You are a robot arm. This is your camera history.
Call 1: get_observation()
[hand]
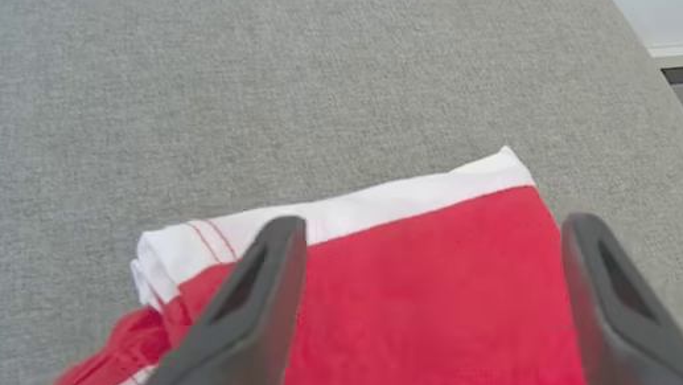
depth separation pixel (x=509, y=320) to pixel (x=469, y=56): 10.8 centimeters.
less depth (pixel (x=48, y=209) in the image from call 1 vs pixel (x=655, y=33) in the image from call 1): Pixel (x=48, y=209) in the image from call 1.
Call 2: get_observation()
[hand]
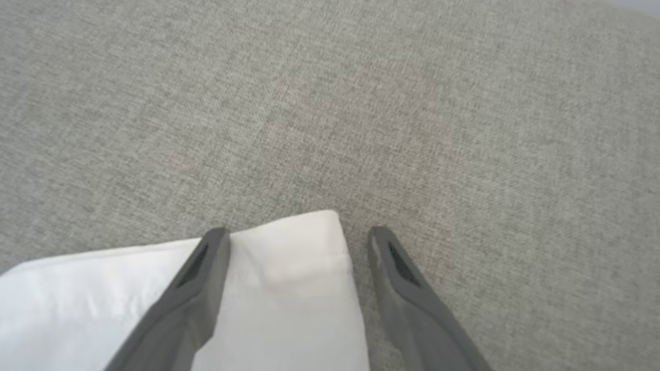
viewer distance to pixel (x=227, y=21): 12.6 centimeters.
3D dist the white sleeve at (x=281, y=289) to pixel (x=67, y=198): 6.7 centimeters.
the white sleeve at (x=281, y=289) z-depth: 9.3 centimeters.
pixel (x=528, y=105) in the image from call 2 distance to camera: 12.1 centimeters.
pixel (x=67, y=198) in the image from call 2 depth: 9.9 centimeters.
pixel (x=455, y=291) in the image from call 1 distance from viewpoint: 19.6 centimeters.
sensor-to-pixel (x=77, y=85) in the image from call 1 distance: 26.5 centimeters.
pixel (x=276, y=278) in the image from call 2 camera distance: 9.4 centimeters.
